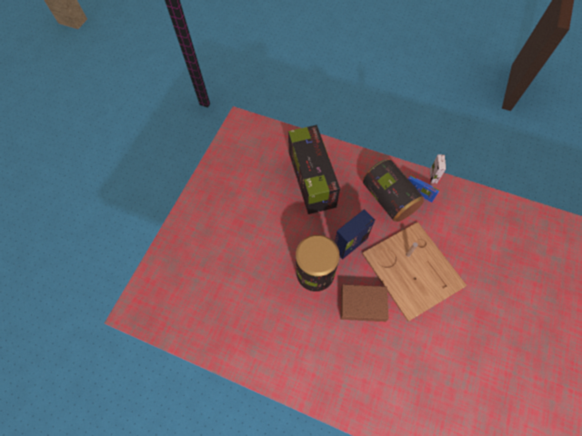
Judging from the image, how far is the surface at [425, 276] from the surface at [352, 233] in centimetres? around 18 cm
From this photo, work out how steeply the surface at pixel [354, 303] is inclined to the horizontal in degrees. around 0 deg
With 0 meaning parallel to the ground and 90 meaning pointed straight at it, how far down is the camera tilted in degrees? around 65 deg
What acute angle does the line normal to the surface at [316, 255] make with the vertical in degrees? around 0 deg
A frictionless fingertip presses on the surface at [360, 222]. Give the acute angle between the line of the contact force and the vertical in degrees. around 0 deg
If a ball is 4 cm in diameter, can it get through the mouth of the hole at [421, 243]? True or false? false
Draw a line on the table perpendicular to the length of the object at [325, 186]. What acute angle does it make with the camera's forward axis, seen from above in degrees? around 75 deg
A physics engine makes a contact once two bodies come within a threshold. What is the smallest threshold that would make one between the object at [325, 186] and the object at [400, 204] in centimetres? around 6 cm
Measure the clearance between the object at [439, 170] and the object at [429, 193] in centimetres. around 3 cm
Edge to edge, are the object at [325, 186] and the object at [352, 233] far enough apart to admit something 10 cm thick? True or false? false
